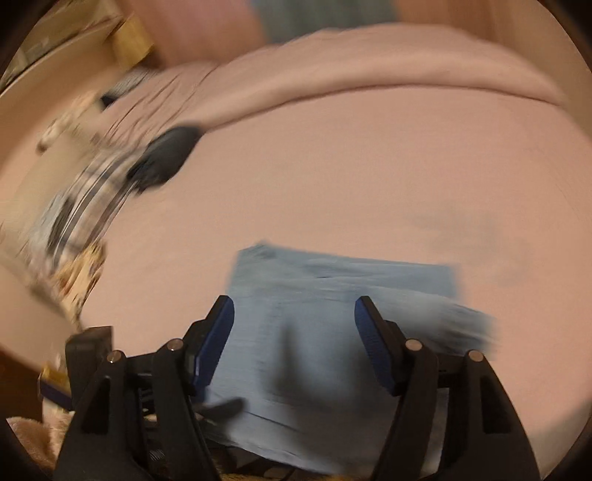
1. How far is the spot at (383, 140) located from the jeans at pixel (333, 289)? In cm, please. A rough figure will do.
Approximately 25 centimetres.
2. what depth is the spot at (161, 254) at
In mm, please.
Approximately 348 millimetres.
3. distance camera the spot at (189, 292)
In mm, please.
Approximately 274 millimetres.
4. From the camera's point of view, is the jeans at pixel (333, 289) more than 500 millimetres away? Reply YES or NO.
NO.
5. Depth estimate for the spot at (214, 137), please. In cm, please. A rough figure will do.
Approximately 57 centimetres.
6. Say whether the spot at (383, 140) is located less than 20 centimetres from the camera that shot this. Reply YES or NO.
NO.
